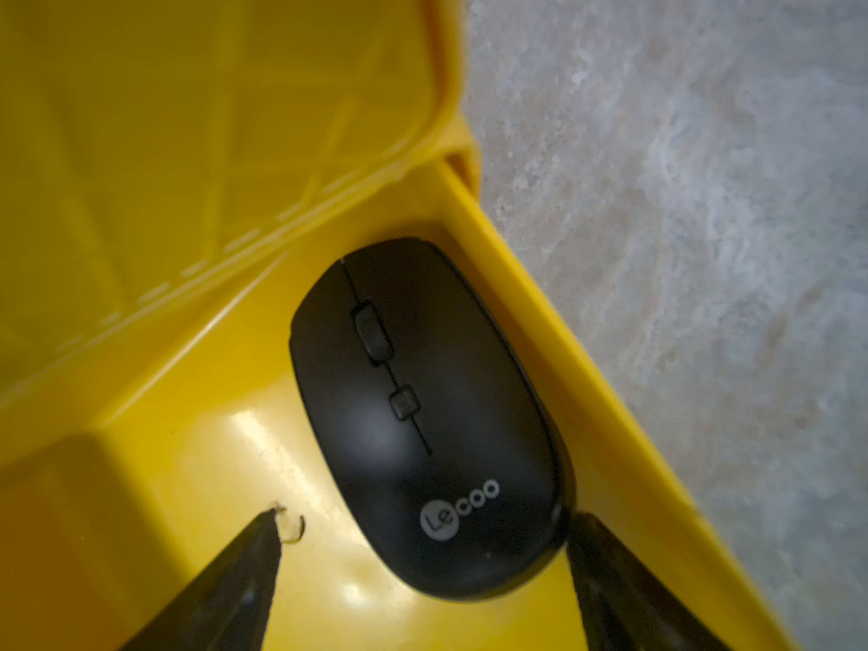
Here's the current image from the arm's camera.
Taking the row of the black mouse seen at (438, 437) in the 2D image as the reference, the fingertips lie below it.
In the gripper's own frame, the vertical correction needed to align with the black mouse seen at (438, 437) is 2.2 centimeters up.
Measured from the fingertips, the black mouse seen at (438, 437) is 2.4 centimeters away.
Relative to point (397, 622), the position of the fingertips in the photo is higher.
